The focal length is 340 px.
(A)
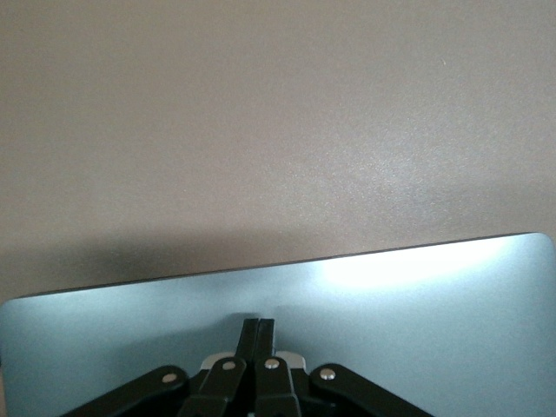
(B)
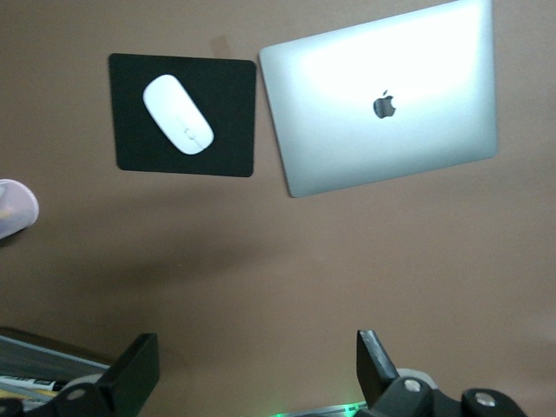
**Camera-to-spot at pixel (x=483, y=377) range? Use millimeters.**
597

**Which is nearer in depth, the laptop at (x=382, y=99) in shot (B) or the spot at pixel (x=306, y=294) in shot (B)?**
laptop at (x=382, y=99) in shot (B)

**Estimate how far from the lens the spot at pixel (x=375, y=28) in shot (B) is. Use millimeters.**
437

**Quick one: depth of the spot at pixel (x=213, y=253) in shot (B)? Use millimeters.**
541

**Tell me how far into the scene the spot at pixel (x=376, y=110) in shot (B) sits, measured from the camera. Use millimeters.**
466

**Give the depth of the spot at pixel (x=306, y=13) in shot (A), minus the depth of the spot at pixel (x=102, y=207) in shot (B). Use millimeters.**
-331

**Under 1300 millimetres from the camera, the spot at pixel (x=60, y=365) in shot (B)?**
Yes

